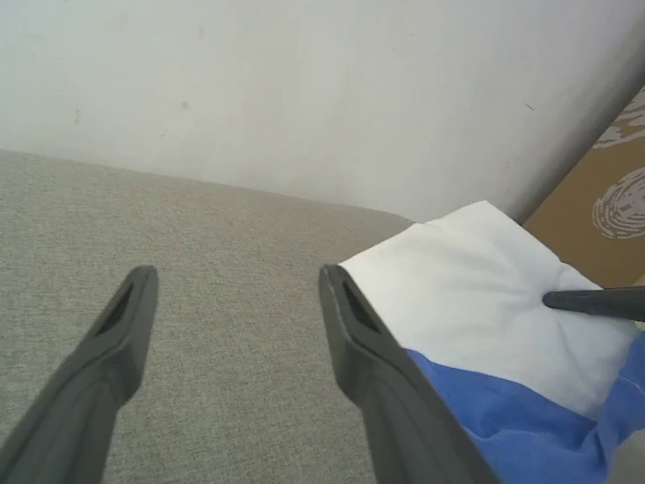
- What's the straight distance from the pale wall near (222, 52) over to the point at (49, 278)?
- 37.6 cm
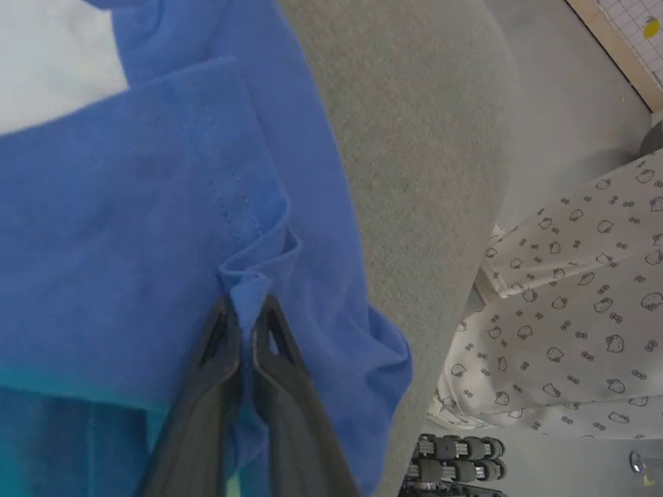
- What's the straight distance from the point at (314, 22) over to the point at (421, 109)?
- 7.5 cm
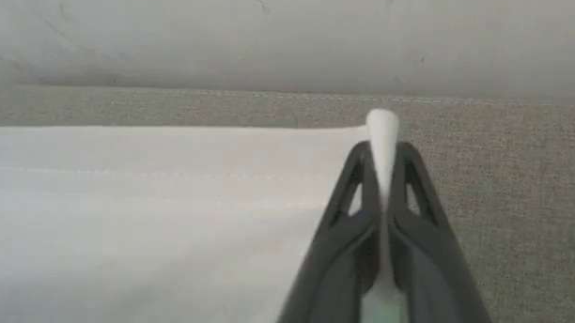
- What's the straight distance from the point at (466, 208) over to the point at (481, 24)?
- 14.7 cm
